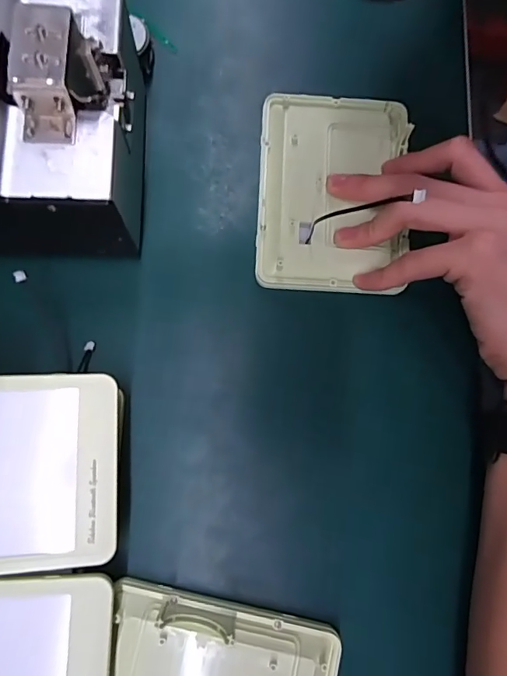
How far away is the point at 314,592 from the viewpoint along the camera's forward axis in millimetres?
279

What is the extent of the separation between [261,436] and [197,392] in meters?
0.05

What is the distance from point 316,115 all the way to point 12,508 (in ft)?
1.00

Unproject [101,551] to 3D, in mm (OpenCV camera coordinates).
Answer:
(-79, 111, 246)

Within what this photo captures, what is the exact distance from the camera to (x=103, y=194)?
23.4 centimetres

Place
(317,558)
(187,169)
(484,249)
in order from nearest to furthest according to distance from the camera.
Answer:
(484,249)
(317,558)
(187,169)

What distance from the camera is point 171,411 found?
29.7 cm

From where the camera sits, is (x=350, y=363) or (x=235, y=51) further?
(x=235, y=51)

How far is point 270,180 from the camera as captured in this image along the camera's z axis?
12.21 inches

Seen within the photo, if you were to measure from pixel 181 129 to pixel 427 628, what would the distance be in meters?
0.35

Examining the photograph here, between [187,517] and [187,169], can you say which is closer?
[187,517]

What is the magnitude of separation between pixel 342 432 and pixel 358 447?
13 millimetres

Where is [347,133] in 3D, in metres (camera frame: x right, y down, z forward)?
(0.063, -0.137, 0.316)

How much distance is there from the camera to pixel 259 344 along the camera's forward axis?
0.31 metres

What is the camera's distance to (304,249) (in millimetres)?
301

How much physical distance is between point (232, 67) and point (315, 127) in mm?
83

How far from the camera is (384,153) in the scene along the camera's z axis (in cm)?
31.6

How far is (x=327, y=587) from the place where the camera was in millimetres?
278

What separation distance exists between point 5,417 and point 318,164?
251mm

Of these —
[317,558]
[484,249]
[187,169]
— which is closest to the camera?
[484,249]

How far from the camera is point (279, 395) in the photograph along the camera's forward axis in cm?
30.4

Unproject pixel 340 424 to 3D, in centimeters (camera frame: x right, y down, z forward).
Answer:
(5.5, 5.5, 29.8)
